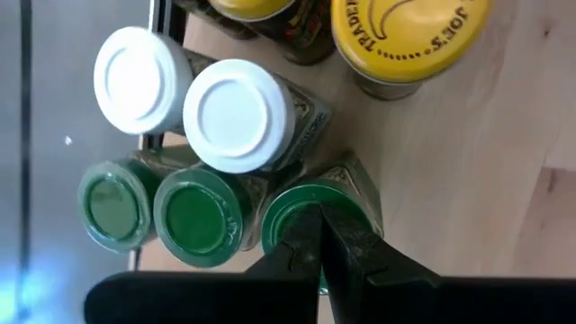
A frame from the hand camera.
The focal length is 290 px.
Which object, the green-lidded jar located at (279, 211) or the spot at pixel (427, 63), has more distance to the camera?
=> green-lidded jar located at (279, 211)
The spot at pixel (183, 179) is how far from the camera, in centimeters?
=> 11.1
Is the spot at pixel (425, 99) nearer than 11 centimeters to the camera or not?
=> no
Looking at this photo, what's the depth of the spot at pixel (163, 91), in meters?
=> 0.107
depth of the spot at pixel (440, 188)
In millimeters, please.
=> 231
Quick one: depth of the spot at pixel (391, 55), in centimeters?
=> 8.8
